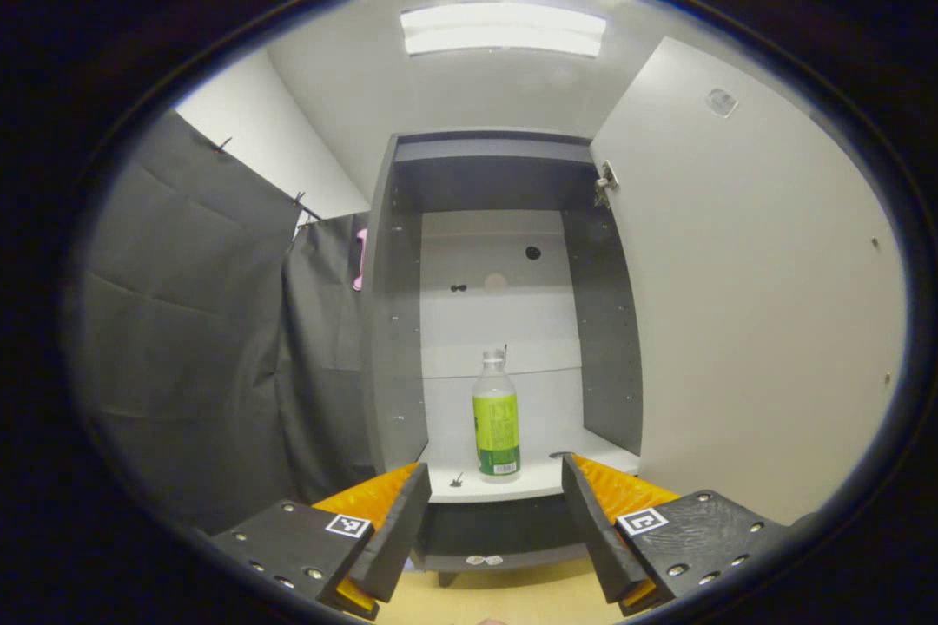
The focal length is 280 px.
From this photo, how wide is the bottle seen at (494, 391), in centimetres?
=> Something like 6.1 centimetres.
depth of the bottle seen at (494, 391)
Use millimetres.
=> About 373 millimetres from the camera.
